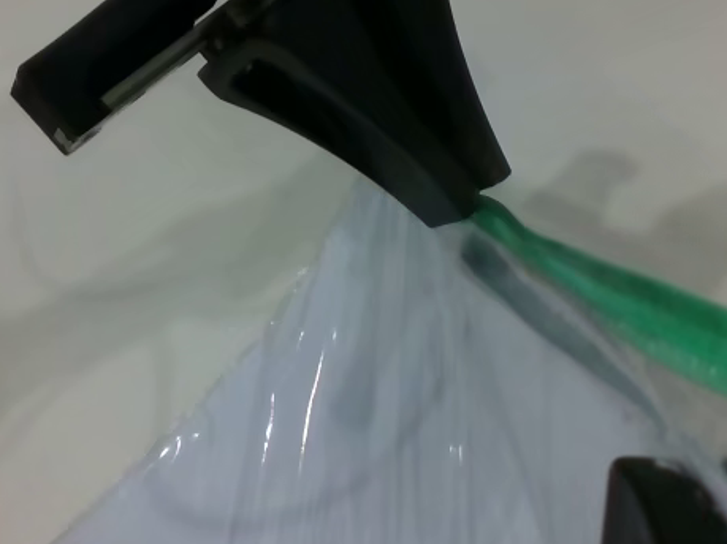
| the green strip at pixel 653,323 camera distance | 0.32 meters |
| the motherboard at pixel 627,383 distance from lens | not in frame |
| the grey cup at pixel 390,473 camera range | not in this picture |
